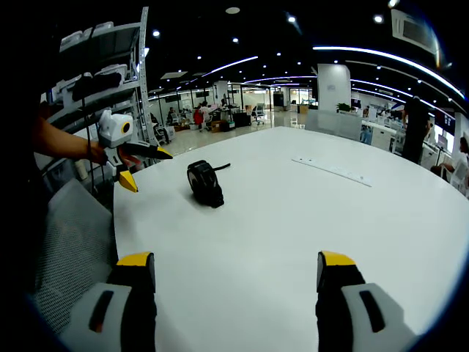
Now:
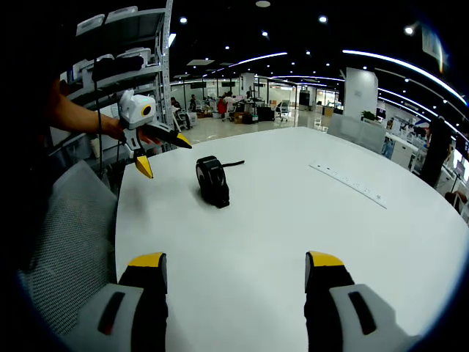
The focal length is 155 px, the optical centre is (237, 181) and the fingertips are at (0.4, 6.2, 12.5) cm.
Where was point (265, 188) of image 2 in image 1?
[255, 185]
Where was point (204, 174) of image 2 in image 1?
[197, 178]
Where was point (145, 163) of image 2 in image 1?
[129, 177]
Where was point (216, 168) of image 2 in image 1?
[207, 170]
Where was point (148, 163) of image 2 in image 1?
[132, 178]
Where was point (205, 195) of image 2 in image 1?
[199, 197]
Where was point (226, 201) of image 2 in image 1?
[221, 200]
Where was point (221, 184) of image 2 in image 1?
[214, 185]
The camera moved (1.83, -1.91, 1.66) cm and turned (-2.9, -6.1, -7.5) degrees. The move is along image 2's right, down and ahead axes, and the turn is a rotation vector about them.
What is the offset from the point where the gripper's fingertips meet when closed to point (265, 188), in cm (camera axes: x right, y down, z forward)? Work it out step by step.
In image 1: (255, 185)
Lens distortion: small
With the camera's turn undone = (255, 185) rotated by (2.9, 6.1, 7.5) degrees = (272, 181)
Shift in x = 272 − 265 = 7 px, too small to triangulate
Estimated depth ≈ 37.3 cm
Right of the camera ≈ 6.9 cm
Down from the camera ≈ 1.8 cm
Offset = (right, down, depth) − fingertips = (6.9, 1.8, 37.3) − (0.4, 6.2, 12.5) = (6.5, -4.4, 24.8) cm
Is that point where the fingertips would close? no
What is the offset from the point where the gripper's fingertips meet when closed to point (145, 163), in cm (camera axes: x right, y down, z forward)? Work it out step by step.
In image 1: (129, 177)
Lens distortion: too large to triangulate
Estimated depth ≈ 28.1 cm
Right of the camera ≈ -19.1 cm
Down from the camera ≈ -3.8 cm
Offset = (right, down, depth) − fingertips = (-19.1, -3.8, 28.1) − (0.4, 6.2, 12.5) = (-19.5, -10.0, 15.6) cm
Is that point where the fingertips would close? no
